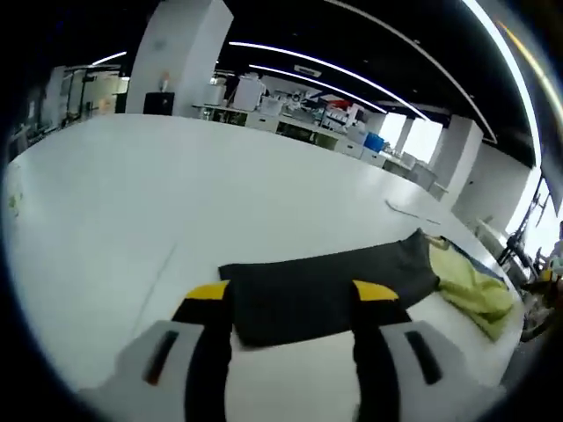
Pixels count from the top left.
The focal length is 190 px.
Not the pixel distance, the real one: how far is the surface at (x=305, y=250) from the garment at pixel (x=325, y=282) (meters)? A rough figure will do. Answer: The distance is about 0.06 m.
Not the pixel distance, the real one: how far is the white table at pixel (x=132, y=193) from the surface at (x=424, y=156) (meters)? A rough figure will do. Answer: The distance is about 6.24 m.
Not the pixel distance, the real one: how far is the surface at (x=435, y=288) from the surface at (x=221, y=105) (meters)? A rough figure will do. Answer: The distance is about 2.60 m.
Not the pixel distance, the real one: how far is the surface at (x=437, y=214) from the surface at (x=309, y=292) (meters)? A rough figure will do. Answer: The distance is about 0.79 m.
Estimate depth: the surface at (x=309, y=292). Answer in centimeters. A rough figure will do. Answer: About 18 cm.
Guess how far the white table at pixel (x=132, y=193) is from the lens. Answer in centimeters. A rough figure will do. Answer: I'd estimate 21 cm.
